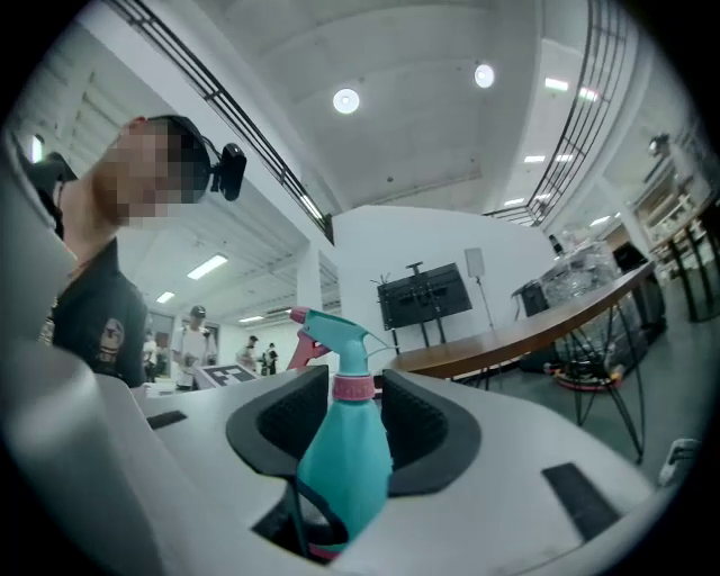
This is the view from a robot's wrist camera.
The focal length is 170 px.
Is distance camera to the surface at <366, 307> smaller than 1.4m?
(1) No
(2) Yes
(1)
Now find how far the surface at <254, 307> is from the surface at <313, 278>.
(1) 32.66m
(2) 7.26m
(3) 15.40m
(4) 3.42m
(4)
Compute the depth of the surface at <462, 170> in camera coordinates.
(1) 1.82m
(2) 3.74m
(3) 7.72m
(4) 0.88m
(2)
